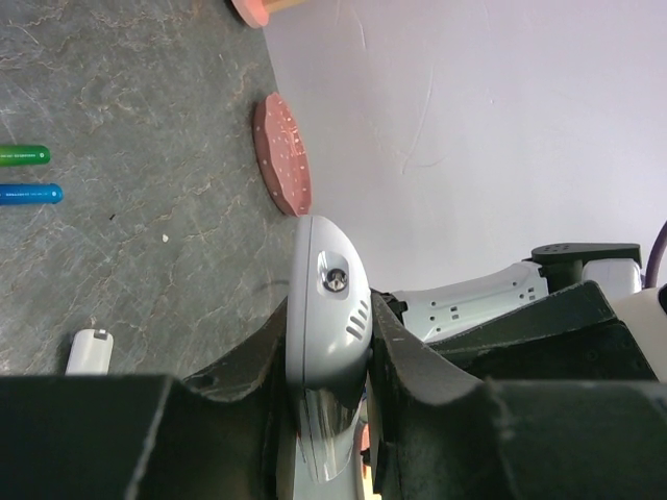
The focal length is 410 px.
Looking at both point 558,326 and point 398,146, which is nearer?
point 558,326

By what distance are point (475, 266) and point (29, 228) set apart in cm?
74.3

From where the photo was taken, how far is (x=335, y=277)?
93 millimetres

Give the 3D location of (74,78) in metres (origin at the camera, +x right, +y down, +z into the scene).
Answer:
(-0.171, -0.111, 0.259)

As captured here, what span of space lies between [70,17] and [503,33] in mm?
659

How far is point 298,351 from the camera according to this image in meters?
0.084

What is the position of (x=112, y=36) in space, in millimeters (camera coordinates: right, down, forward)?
(-171, -161, 303)

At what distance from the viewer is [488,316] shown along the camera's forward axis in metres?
0.512

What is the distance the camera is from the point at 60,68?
0.250 meters

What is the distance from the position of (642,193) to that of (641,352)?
0.713 metres

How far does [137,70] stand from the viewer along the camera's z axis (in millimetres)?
326

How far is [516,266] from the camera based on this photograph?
54.4 centimetres

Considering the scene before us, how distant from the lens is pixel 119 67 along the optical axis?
30.6 centimetres

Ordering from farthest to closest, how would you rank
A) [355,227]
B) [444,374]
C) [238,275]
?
[355,227] > [238,275] > [444,374]

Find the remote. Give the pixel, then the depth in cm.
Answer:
(329,313), 8.7 cm

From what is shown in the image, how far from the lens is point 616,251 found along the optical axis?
1.584ft

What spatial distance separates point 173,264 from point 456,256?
607 millimetres

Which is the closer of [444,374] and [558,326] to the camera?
[444,374]
